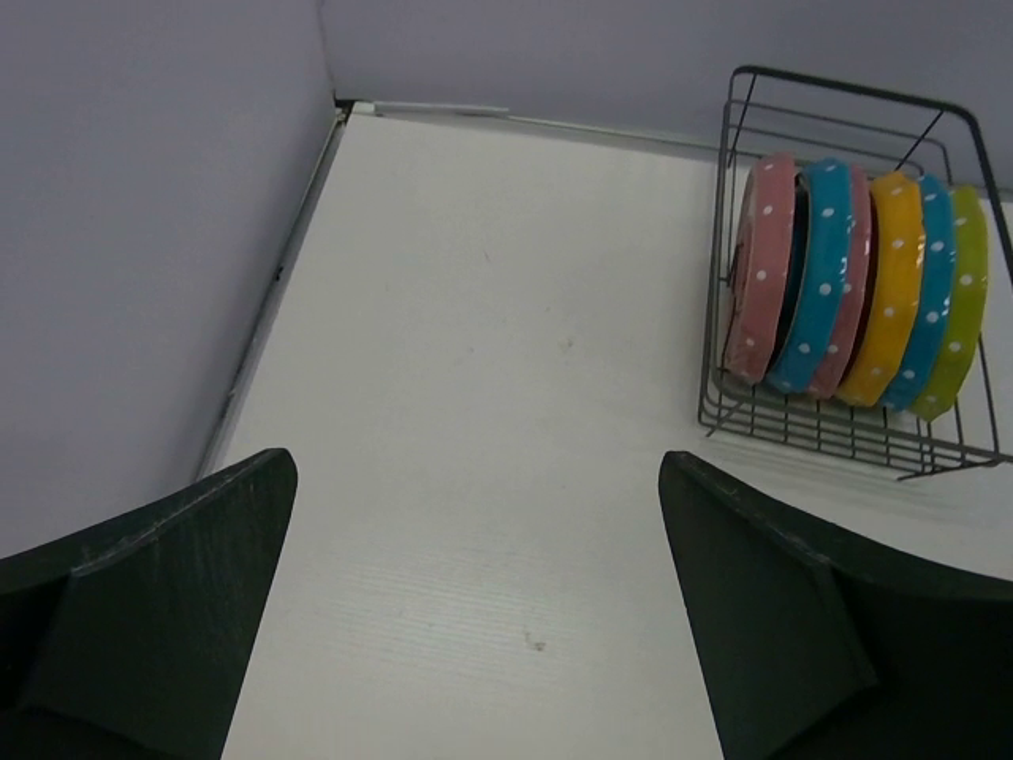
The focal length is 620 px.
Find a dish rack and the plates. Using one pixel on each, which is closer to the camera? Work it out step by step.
Dish rack: at (839, 89), depth ~ 65.3 cm
Plates: at (855, 277), depth ~ 43.2 cm
Depths: 43.2 < 65.3
Closer to the camera: plates
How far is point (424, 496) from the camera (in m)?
0.526
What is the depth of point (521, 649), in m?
0.471
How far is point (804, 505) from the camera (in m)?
0.532
